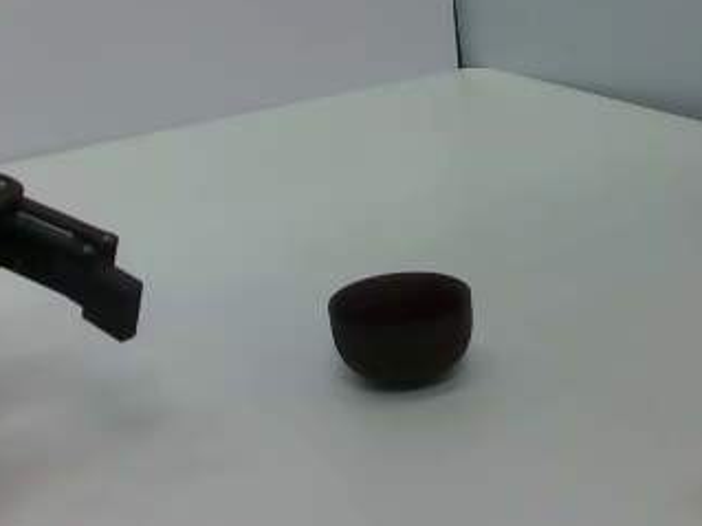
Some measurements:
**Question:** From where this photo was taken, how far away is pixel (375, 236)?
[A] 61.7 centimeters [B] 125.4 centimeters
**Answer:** A

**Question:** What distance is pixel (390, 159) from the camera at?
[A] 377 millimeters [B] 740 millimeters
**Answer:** B

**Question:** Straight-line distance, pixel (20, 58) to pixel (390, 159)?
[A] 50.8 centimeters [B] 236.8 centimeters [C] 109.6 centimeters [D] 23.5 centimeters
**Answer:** D

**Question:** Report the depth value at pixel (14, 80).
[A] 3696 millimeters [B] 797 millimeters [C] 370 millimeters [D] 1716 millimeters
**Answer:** B

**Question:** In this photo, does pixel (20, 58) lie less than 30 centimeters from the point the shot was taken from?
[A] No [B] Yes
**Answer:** A

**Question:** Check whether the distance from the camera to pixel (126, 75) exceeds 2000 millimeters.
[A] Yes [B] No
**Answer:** B

